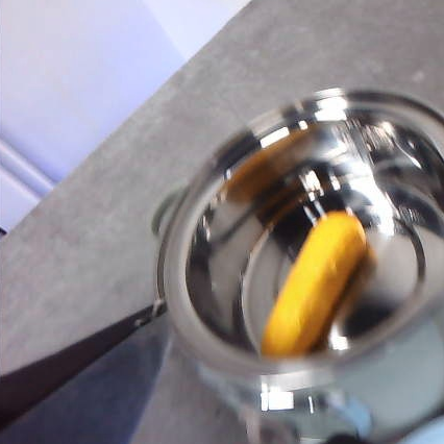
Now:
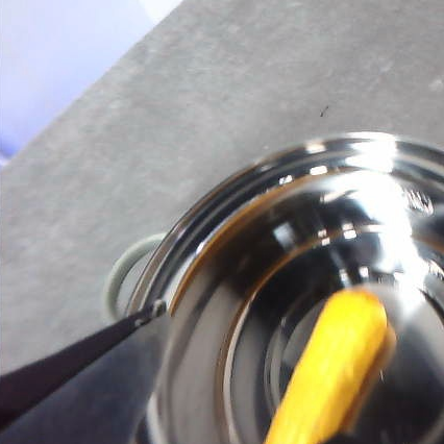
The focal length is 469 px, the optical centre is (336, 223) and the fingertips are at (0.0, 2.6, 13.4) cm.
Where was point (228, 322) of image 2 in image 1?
[250, 246]
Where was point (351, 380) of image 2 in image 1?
[335, 274]
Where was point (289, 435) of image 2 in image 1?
[287, 309]
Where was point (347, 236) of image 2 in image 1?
[335, 187]
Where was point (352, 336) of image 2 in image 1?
[334, 240]
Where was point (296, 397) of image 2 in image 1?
[293, 285]
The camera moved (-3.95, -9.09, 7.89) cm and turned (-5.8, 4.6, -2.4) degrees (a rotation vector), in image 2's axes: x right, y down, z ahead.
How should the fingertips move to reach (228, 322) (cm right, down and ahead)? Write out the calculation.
Same point in image 1: (250, 246)
Lens distortion: small
Corrected for the turn = (250, 246) rotated by (5.8, -4.6, 2.4) degrees = (210, 194)
Shift in y = 194 - 322 = -128 px
Pixels from centre = 194 - 223 = -29 px
Depth = (focal length * move down - pixels from centre * move ahead) / shift = (469 * (-9.09) - (-29) * 7.89) / (-128) = (-4263.21 - (-228.81)) / (-128) = -4034.4 / (-128) = 31.5 cm
Right of the camera = (x - centre x) * depth / focal length = (228 - 336) * 31.5 / 469 = -7.3 cm
Down from the camera = (y - centre y) * depth / focal length = (322 - 223) * 31.5 / 469 = 6.6 cm
Offset = (right, down, depth) - fingertips = (-7.3, 6.6, 31.5) - (0.0, 2.6, 13.4) = (-7.3, 4.0, 18.1) cm
Is that point where the fingertips would close? no
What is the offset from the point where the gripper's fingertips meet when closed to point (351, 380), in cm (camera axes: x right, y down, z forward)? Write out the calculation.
Same point in image 1: (335, 274)
Lens distortion: small
Corrected for the turn = (335, 274) rotated by (5.8, -4.6, 2.4) degrees = (296, 226)
Shift in y = 226 - 380 = -154 px
Pixels from centre = 226 - 223 = 3 px
Depth = (focal length * move down - pixels from centre * move ahead) / shift = (469 * (-9.09) - 3 * 7.89) / (-154) = (-4263.21 - 23.67) / (-154) = -4286.88 / (-154) = 27.8 cm
Right of the camera = (x - centre x) * depth / focal length = (351 - 336) * 27.8 / 469 = 0.9 cm
Down from the camera = (y - centre y) * depth / focal length = (380 - 223) * 27.8 / 469 = 9.3 cm
Offset = (right, down, depth) - fingertips = (0.9, 9.3, 27.8) - (0.0, 2.6, 13.4) = (0.9, 6.7, 14.4) cm
Is that point where the fingertips would close? no
